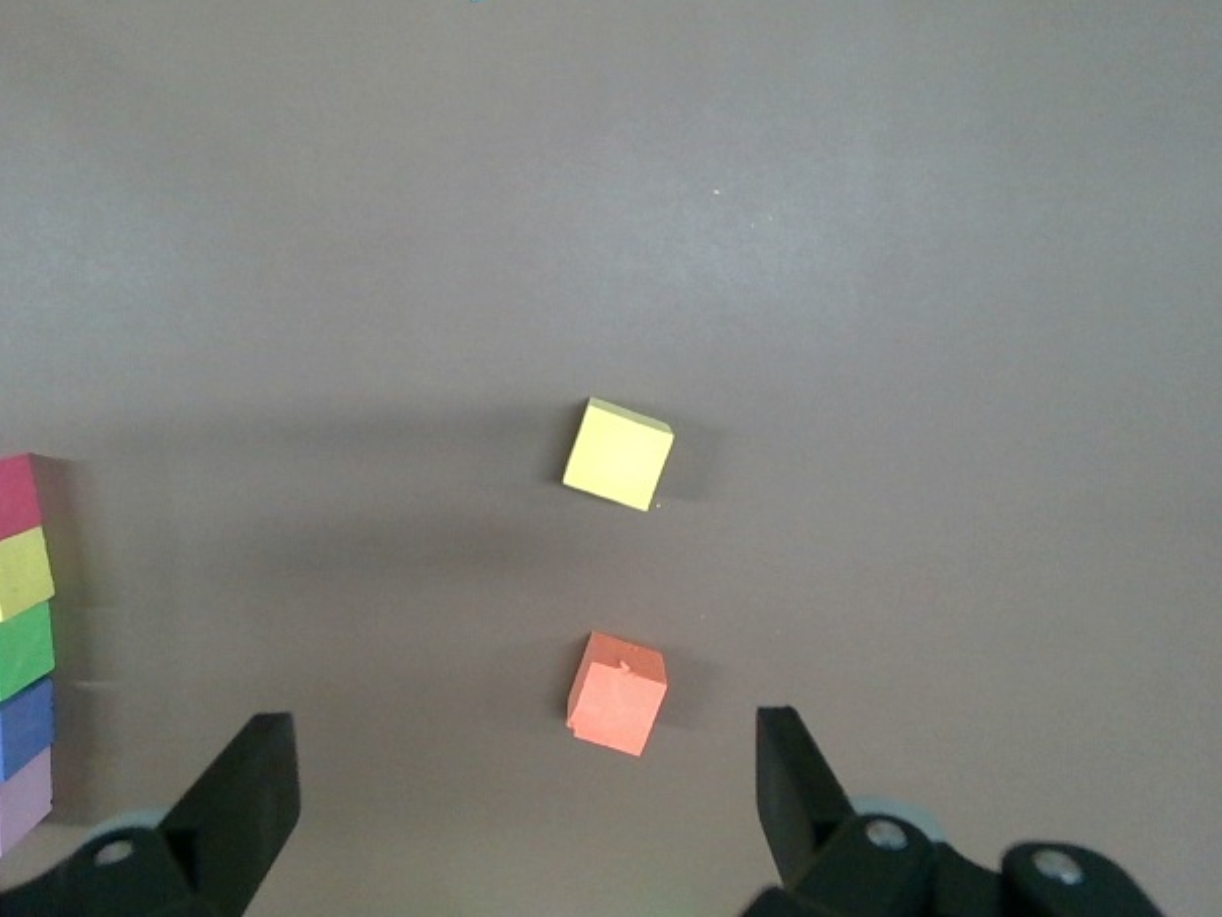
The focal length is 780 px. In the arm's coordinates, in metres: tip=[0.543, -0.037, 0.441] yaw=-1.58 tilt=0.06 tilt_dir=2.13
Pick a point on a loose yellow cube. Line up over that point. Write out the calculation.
Loose yellow cube: at (617, 453)
Going straight down, the gripper lands at: (587, 439)
Offset right in the image ~ 0.021 m
Offset up in the image ~ -0.009 m
Image right, in the arm's axes = (cos(yaw), sin(yaw)) = (cos(-1.58), sin(-1.58)) = (-0.009, -1.000)
Image up, in the arm's axes = (-sin(yaw), cos(yaw)) = (1.000, -0.009)
Move = offset right * image right + offset up * image up = 0.021 * (-0.009, -1.000) + (-0.009) * (1.000, -0.009) = (-0.009, -0.021) m
Goal = tip + move = (0.543, -0.037) + (-0.009, -0.021) = (0.534, -0.058) m
Distance to move = sqrt((-0.009)**2 + (-0.021)**2) = 0.023 m
Lined up to begin with (within 0.02 m)? 0.023 >= 0.02, so no
